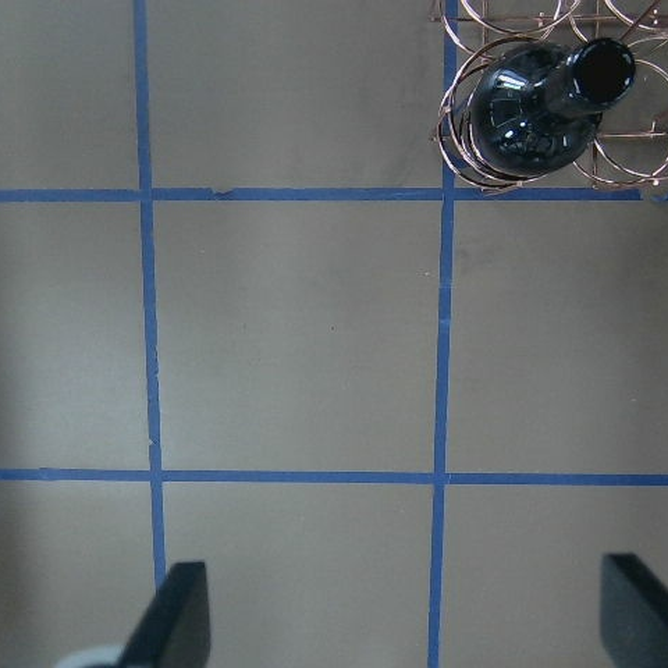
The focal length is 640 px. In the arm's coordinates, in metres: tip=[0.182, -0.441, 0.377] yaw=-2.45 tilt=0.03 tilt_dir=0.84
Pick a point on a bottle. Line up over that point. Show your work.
Bottle: at (539, 100)
Spot straight below the gripper: (382, 358)
Offset right in the picture ≈ 0.075 m
Offset up in the picture ≈ 0.155 m
Picture right, in the arm's axes = (cos(yaw), sin(yaw)) = (cos(-2.45), sin(-2.45)) = (-0.770, -0.638)
Picture up, in the arm's axes = (-sin(yaw), cos(yaw)) = (0.638, -0.770)
Move = offset right × picture right + offset up × picture up = 0.075 × (-0.770, -0.638) + 0.155 × (0.638, -0.770) = (0.041, -0.167) m
New position = tip + move = (0.182, -0.441) + (0.041, -0.167) = (0.223, -0.608) m
Length of the move = √(0.041² + (-0.167)²) = 0.172 m
Lined up to begin with (within 0.02 m)? 0.172 ≥ 0.02, so no
